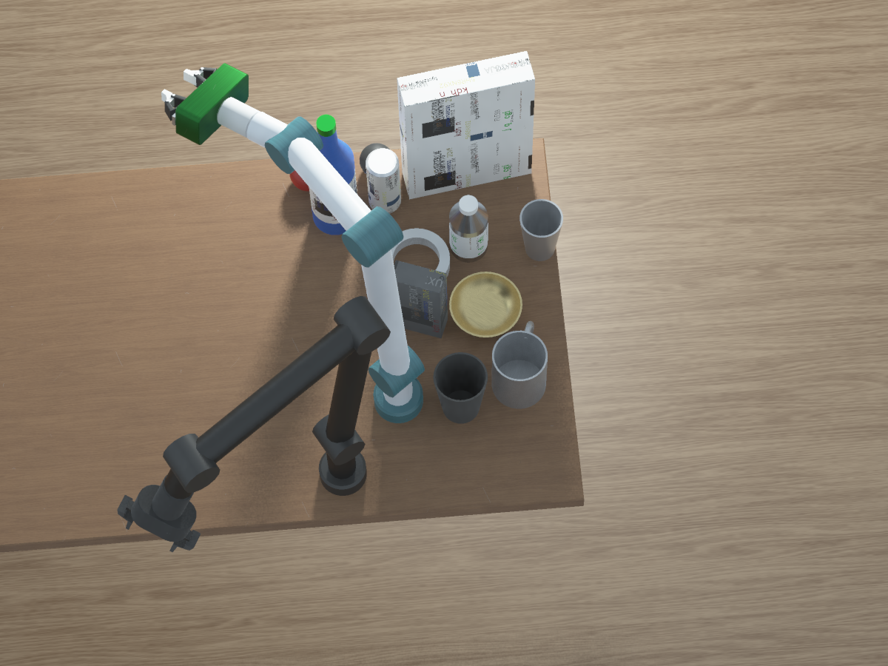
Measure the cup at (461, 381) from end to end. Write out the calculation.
Actual size ≈ 11.0 cm
Edge pixels: (452, 353), (473, 418)
Size in the image = sqrt((473 - 452)^2 + (418 - 353)^2) = 68 px
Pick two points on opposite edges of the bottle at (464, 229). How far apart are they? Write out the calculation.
Actual size ≈ 6.0 cm
Edge pixels: (449, 229), (487, 229)
Size in the image = 487 - 449 = 38 px
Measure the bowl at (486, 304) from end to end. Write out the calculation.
Actual size ≈ 11.6 cm
Edge pixels: (449, 304), (522, 304)
Size in the image = 522 - 449 = 73 px
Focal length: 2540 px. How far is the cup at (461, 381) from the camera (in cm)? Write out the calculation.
Distance = focal length * actual size / size in the image = 2540 * 11.0 / 68 = 410.9 cm
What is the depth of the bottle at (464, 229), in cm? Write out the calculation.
Distance = focal length * actual size / size in the image = 2540 * 6.0 / 38 = 401.1 cm
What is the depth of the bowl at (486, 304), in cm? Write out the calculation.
Distance = focal length * actual size / size in the image = 2540 * 11.6 / 73 = 403.6 cm
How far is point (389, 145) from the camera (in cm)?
502.9
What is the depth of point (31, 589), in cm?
464.3
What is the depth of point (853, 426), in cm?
476.0
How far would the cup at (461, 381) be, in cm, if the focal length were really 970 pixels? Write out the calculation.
Distance = focal length * actual size / size in the image = 970 * 11.0 / 68 = 156.9 cm
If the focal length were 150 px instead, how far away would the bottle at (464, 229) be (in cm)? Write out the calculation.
Distance = focal length * actual size / size in the image = 150 * 6.0 / 38 = 23.7 cm
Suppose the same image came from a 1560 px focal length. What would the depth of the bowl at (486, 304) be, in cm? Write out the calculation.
Distance = focal length * actual size / size in the image = 1560 * 11.6 / 73 = 247.9 cm
